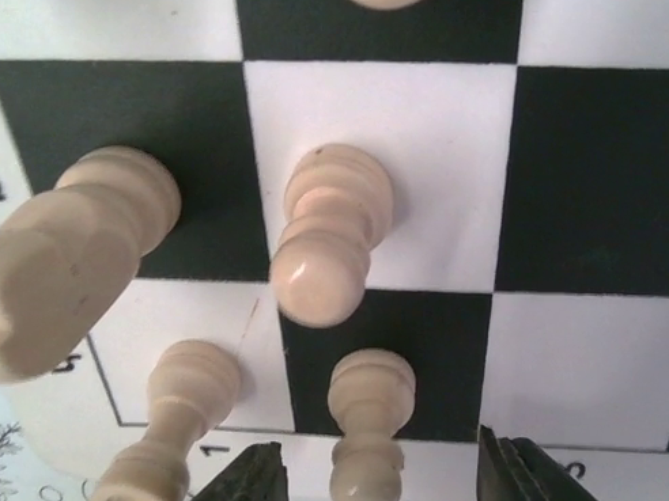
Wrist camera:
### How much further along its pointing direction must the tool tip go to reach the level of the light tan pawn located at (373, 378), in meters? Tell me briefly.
0.012 metres.

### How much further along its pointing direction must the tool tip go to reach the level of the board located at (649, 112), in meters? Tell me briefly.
0.009 metres.

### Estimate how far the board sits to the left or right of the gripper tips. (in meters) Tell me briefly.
From here, 0.034 metres right.

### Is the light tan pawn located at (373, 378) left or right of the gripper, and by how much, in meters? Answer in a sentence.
That's 0.004 metres left.

